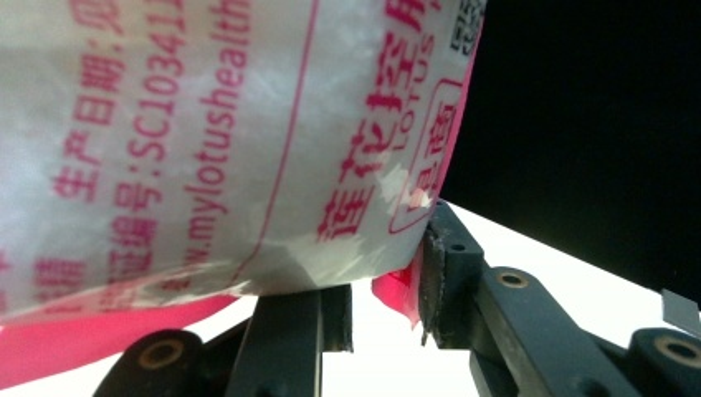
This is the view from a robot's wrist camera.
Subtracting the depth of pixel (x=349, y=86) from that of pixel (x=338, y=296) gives three centimetres.
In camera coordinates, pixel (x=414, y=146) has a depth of six centimetres.
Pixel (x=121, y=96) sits four centimetres from the camera.
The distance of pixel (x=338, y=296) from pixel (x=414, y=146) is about four centimetres.
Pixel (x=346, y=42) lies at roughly five centimetres from the camera.
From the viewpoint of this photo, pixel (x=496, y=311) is six centimetres away.
